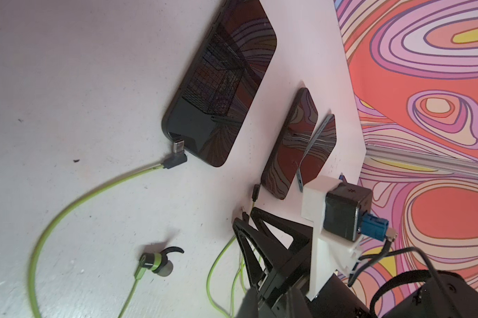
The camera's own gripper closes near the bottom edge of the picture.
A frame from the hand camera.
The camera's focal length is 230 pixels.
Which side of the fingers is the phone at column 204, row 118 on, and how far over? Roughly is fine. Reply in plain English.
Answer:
Roughly 2 inches left.
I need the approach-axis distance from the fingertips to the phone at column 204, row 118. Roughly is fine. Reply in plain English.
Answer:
5 inches more.
